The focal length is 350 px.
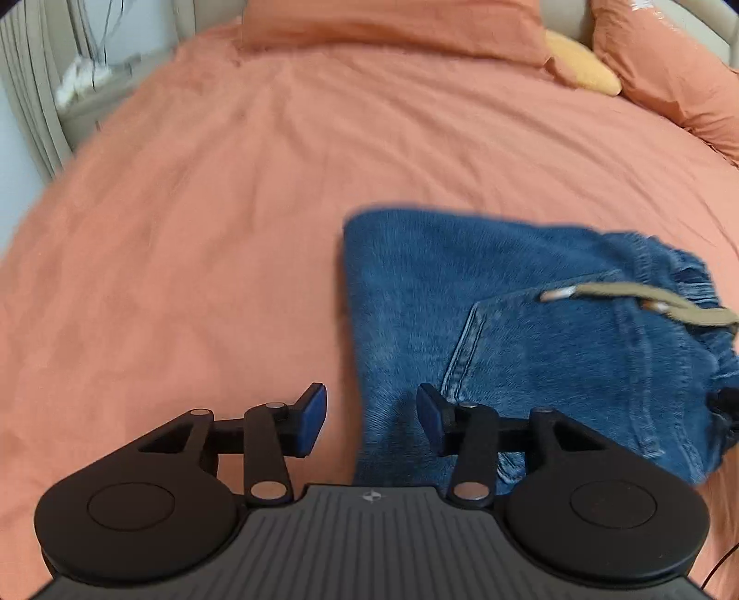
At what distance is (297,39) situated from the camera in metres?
0.519

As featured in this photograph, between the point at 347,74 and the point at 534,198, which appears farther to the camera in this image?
the point at 347,74

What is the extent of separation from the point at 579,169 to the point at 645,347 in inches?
11.00

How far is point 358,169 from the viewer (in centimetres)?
31.6

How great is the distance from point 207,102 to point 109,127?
200 mm

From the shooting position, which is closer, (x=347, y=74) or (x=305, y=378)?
(x=305, y=378)

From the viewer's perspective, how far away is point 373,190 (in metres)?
0.299

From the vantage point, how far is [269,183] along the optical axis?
0.979 ft

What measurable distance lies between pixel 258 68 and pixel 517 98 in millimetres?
447

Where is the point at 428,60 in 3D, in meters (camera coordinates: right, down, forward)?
(0.103, -0.450, 0.494)

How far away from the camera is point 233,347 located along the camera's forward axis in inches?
8.27

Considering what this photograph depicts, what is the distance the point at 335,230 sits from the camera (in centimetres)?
26.9

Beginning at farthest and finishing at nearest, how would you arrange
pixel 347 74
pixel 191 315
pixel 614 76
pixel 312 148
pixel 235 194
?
1. pixel 614 76
2. pixel 347 74
3. pixel 312 148
4. pixel 235 194
5. pixel 191 315

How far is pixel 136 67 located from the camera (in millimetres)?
695

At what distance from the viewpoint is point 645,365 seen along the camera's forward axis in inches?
6.66

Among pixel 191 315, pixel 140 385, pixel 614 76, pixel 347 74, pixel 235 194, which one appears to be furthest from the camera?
pixel 614 76

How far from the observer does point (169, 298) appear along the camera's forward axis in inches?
8.79

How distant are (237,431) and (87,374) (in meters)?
0.200

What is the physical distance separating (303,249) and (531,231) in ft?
0.561

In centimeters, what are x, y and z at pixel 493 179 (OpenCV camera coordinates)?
(12.6, -13.2, 32.0)

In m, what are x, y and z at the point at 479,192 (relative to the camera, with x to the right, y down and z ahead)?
(0.105, -0.112, 0.307)

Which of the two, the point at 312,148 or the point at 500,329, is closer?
the point at 500,329

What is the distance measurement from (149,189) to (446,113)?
1.215 ft
